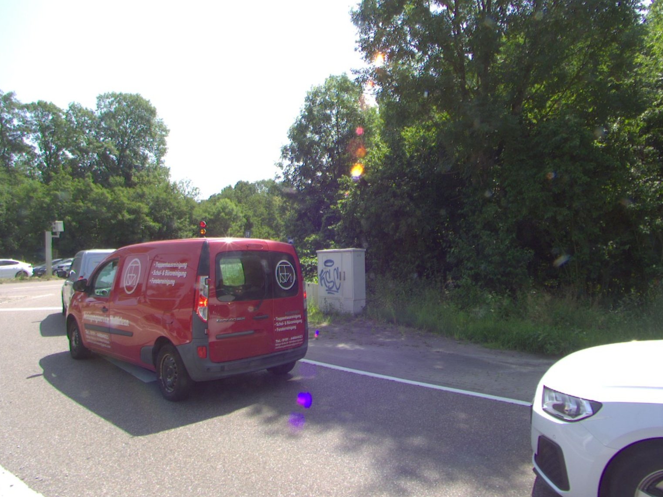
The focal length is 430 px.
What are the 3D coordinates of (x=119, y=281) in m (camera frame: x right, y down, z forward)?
(-2.86, 0.43, 5.72)

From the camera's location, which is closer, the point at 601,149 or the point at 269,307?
the point at 269,307

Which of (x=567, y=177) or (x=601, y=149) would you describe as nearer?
(x=567, y=177)

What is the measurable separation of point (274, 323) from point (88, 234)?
5130cm

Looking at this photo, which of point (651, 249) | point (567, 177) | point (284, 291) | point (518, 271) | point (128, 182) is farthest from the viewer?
point (128, 182)

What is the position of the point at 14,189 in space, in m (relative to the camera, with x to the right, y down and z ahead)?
(-36.83, -6.56, 49.53)

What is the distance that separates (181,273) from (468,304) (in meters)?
7.54

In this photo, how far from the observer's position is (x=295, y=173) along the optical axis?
64.7ft

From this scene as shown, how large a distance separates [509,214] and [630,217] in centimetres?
362

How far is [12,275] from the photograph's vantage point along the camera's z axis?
2712 centimetres

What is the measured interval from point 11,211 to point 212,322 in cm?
5490

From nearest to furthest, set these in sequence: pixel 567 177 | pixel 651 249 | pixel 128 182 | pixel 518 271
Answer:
pixel 567 177 → pixel 518 271 → pixel 651 249 → pixel 128 182

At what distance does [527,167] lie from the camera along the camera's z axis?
10602mm

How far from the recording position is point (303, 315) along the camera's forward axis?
5.43m

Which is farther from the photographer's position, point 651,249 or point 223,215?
point 223,215

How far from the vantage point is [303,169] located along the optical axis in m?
18.8

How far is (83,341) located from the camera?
6429 mm

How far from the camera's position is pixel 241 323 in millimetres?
4670

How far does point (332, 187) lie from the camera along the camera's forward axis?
744 inches

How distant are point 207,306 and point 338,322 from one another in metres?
5.79

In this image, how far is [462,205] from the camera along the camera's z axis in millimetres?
13638

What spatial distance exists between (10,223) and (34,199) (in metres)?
3.46

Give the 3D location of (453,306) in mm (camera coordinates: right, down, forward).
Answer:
(2836, 1298, 9926)
